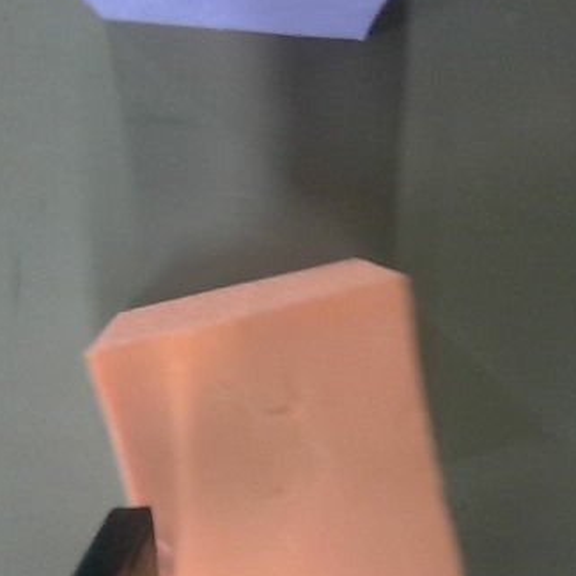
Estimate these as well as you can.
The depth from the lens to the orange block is six inches.
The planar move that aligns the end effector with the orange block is one inch left and one inch up.
